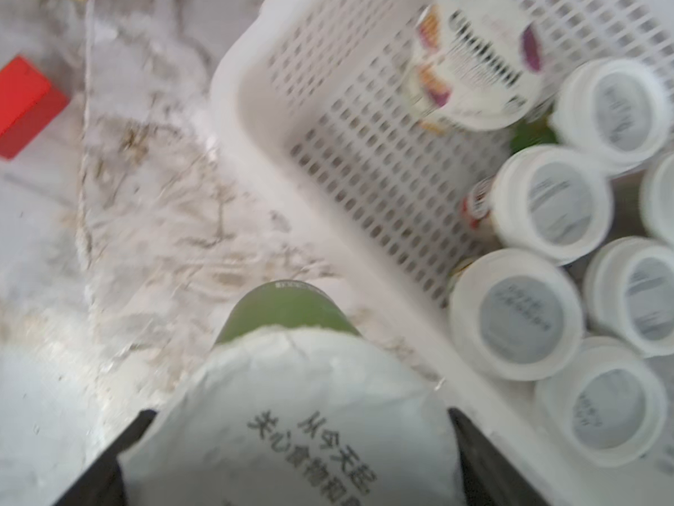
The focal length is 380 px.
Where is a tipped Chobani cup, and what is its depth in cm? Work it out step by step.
Location: (471, 64)
Edge pixels: (411, 53), (541, 63)
Size in the image = sqrt((541 - 411)^2 + (63 - 53)^2) = 130 px
Actual size: about 9.1 cm
Depth = focal length * actual size / size in the image = 380 * 9.1 / 130 = 26.6 cm
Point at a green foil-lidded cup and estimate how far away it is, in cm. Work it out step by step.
Location: (286, 467)
Edge pixels: (157, 416), (449, 416)
Size in the image = 449 - 157 = 292 px
Actual size: about 5.6 cm
Depth = focal length * actual size / size in the image = 380 * 5.6 / 292 = 7.3 cm
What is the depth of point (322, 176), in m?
0.299
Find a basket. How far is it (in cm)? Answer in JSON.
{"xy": [233, 81], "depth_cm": 18.8}
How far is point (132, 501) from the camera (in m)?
0.073
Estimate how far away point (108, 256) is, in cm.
27.1
